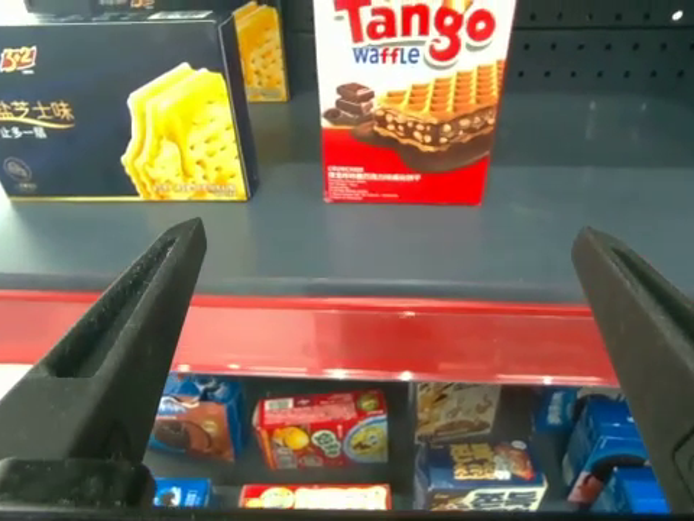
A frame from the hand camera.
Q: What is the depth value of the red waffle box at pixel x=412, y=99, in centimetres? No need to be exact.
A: Estimated at 25 centimetres.
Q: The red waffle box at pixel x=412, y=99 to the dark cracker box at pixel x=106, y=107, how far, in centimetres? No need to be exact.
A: It's about 17 centimetres.
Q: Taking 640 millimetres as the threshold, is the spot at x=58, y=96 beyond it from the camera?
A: No
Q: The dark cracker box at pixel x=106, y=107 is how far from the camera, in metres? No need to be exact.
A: The camera is 0.27 metres from the dark cracker box at pixel x=106, y=107.
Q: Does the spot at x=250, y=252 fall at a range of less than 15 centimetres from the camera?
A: No
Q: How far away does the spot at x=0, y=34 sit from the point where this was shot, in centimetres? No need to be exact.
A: It's 25 centimetres away.
